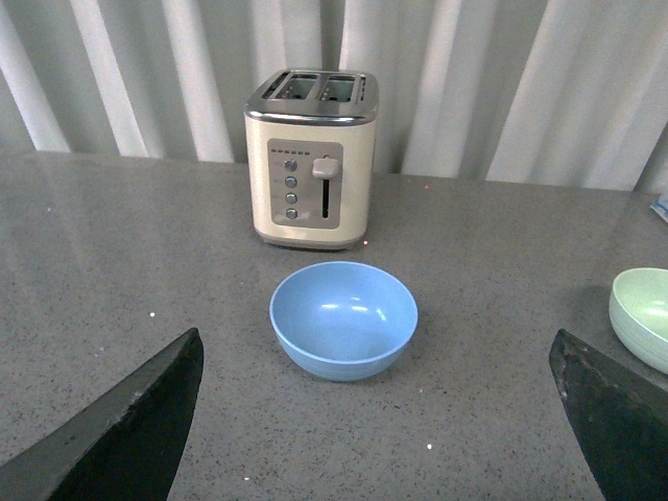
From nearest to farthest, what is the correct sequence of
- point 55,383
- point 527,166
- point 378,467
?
point 378,467 < point 55,383 < point 527,166

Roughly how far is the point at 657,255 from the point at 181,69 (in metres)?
0.779

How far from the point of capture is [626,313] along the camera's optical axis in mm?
379

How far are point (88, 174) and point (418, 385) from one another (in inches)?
26.73

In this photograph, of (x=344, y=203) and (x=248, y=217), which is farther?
(x=248, y=217)

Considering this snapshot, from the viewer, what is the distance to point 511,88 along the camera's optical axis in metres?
0.666

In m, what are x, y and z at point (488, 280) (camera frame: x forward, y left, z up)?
(0.509, -0.190, -0.029)

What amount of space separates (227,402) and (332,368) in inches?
3.95

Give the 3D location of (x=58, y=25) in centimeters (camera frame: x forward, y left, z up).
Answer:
(68.5, 45.6, 38.3)

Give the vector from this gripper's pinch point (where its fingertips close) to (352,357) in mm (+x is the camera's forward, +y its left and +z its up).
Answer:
(295, -9, -75)

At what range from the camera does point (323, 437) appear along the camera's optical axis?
33.0 centimetres

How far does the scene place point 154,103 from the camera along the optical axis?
2.481ft

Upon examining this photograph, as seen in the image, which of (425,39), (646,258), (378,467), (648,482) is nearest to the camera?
(648,482)

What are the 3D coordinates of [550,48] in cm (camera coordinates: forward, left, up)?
(61.2, -32.2, 30.9)

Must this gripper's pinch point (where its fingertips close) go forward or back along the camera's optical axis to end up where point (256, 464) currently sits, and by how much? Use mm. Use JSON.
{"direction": "forward", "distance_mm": 209}

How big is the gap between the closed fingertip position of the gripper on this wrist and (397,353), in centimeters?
24.9

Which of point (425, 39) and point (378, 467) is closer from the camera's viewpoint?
point (378, 467)

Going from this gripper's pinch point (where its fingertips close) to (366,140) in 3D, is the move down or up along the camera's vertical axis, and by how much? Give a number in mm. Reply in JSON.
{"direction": "up", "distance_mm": 150}

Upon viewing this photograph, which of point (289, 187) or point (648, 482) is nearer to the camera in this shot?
point (648, 482)

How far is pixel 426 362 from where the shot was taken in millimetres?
399

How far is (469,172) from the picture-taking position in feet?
2.524

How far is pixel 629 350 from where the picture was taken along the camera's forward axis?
0.399m

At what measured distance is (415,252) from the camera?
0.554 m

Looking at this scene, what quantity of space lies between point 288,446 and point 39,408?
0.213 metres

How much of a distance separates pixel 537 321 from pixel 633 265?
0.209 meters

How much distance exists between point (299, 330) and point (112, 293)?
0.226 m

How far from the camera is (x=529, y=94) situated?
65.3cm
